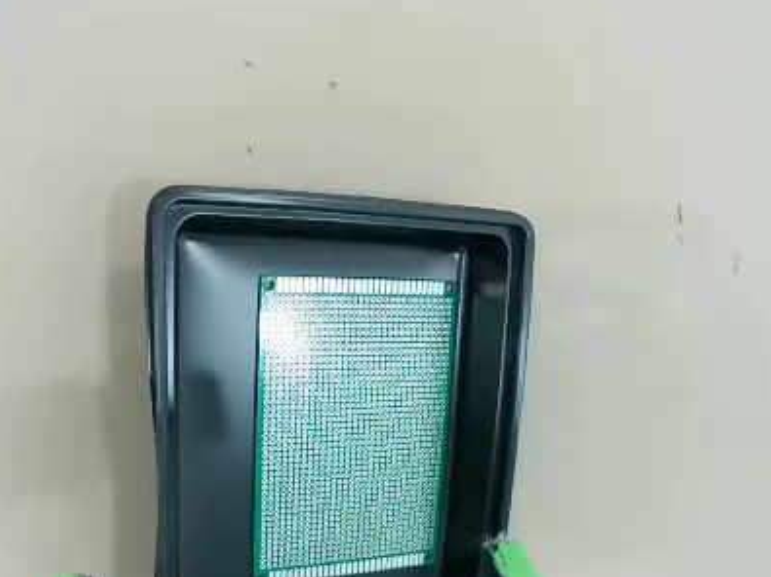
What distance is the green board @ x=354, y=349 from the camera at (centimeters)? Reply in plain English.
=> The camera is separated from the green board @ x=354, y=349 by 26.4 centimeters.
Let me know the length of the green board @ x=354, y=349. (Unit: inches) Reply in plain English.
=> The longest visible dimension of the green board @ x=354, y=349 is 4.6 inches.
